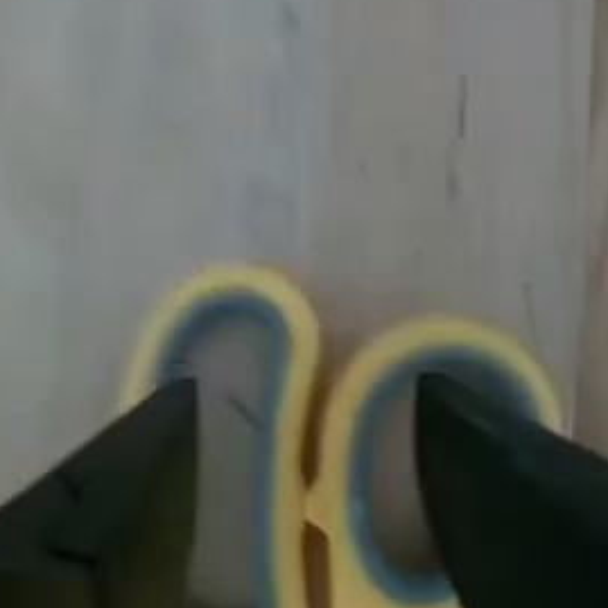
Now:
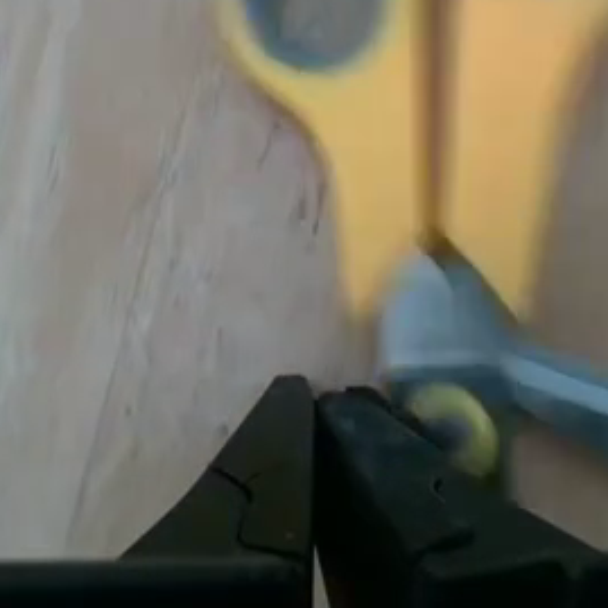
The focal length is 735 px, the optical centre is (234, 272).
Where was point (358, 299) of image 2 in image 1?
out of view
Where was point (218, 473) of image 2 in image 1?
on the gripper
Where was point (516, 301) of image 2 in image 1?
out of view
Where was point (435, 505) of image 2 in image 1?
on the gripper
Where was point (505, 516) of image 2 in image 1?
on the gripper
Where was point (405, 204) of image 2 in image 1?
out of view
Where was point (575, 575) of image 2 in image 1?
on the gripper
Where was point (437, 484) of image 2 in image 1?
on the gripper
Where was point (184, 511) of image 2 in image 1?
on the gripper
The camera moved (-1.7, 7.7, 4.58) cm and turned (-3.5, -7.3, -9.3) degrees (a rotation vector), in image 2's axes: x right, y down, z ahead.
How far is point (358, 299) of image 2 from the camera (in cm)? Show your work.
Same point in image 1: out of view, so can't triangulate
Depth ~ 9.2 cm
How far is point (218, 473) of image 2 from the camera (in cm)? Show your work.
Same point in image 1: it moves with the camera, so can't triangulate
Depth ~ 7.4 cm
